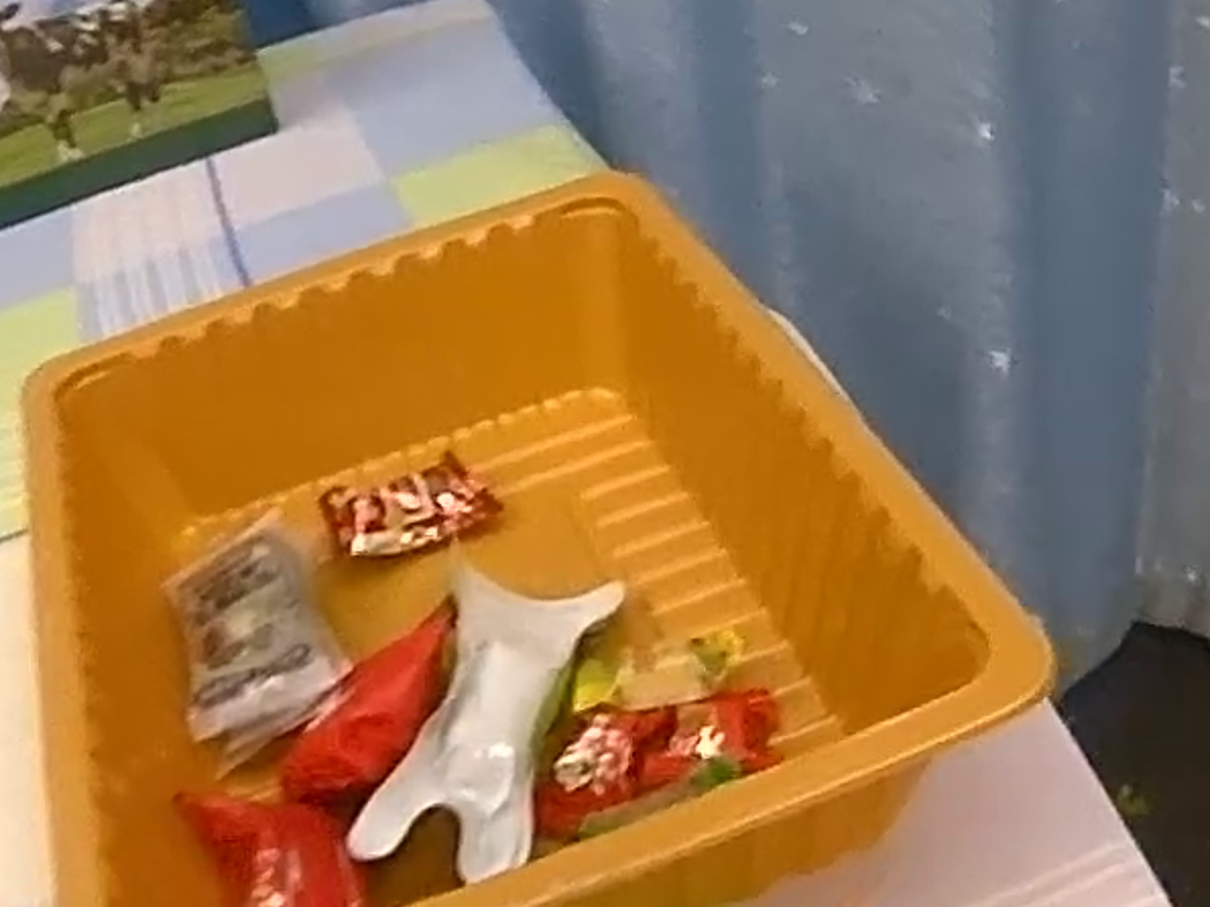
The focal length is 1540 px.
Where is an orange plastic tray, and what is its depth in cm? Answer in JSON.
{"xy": [653, 428], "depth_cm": 49.6}
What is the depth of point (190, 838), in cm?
37.6
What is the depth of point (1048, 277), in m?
1.008
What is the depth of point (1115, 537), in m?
1.204
